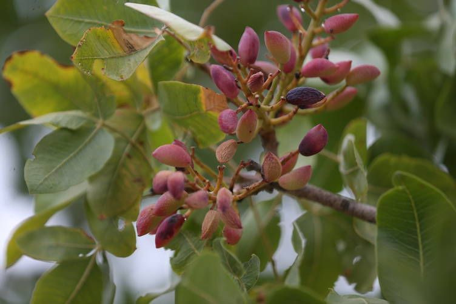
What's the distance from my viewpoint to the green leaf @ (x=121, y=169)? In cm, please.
55.1 cm.
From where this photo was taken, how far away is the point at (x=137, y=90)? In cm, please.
57.8 cm.
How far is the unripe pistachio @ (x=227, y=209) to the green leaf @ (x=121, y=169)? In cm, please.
11.7 cm.
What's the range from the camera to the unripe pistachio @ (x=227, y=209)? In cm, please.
45.4 cm.
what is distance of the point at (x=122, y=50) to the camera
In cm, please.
49.2 cm.
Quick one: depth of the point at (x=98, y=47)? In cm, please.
48.5 cm.
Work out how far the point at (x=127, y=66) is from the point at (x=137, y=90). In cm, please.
9.0 cm.
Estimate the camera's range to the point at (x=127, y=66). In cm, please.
48.8 cm.
